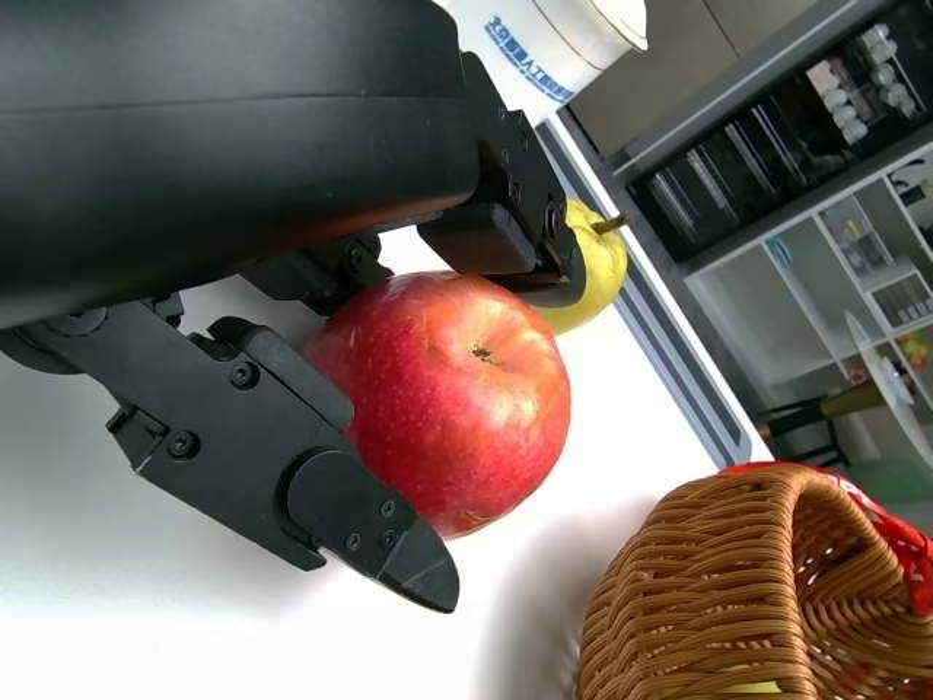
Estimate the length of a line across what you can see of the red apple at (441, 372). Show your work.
Actual span ≈ 6.3 cm
Opposite edges: (383, 284), (526, 498)
Apparent span = sqrt((526 - 383)^2 + (498 - 284)^2) = 257 px
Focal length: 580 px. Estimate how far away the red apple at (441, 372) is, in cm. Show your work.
Depth = focal length * actual span / apparent span = 580 * 6.3 / 257 = 14.2 cm
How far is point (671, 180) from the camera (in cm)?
343.9
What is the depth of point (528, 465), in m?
0.136
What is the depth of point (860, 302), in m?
3.279
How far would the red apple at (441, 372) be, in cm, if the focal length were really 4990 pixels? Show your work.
Depth = focal length * actual span / apparent span = 4990 * 6.3 / 257 = 122.3 cm
